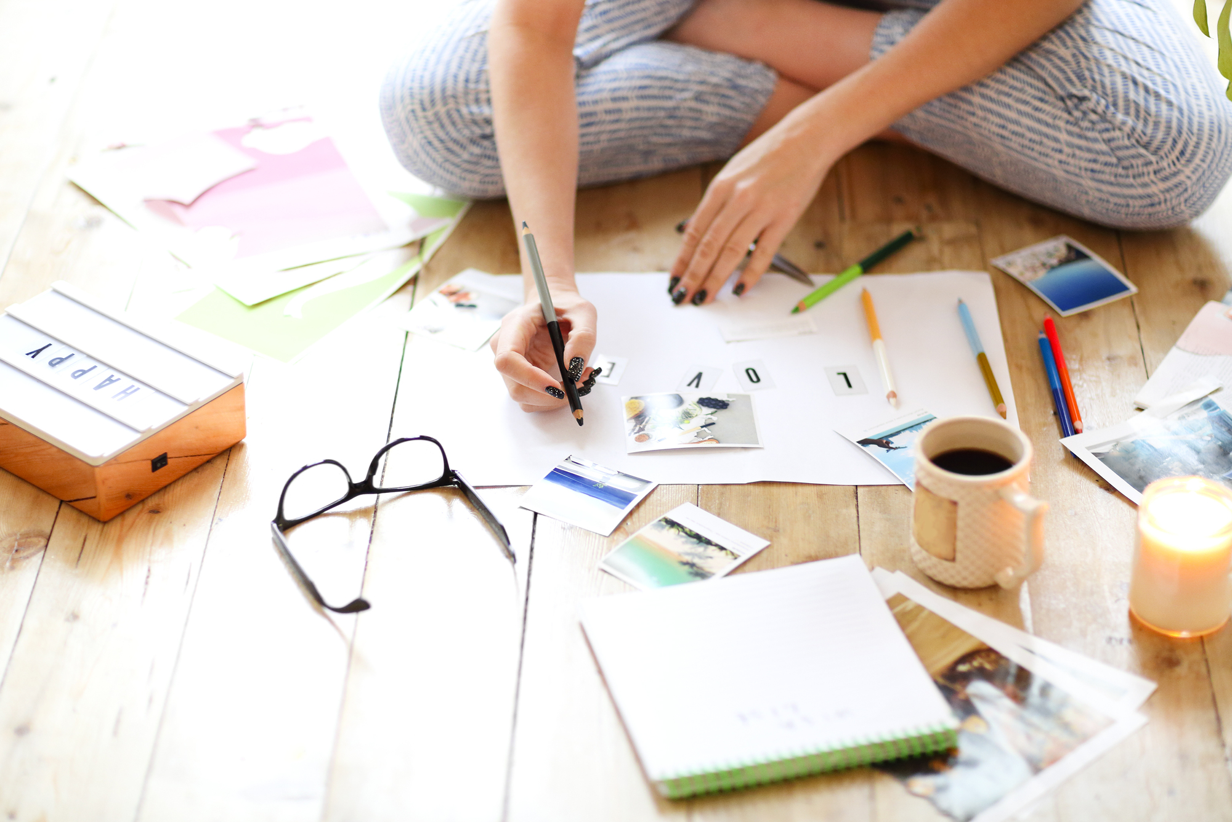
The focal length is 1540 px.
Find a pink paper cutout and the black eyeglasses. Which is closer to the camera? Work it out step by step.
Pink paper cutout: pixel (282, 198), depth ≈ 132.4 cm
Black eyeglasses: pixel (341, 488), depth ≈ 101.9 cm
Compare the depths: 101.9 < 132.4
Answer: black eyeglasses
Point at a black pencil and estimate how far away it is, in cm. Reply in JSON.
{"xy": [552, 320], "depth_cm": 101.5}
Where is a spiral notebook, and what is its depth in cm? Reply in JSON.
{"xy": [762, 678], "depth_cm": 86.3}
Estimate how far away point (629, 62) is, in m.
1.299
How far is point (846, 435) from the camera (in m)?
1.035
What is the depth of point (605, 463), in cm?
102.6
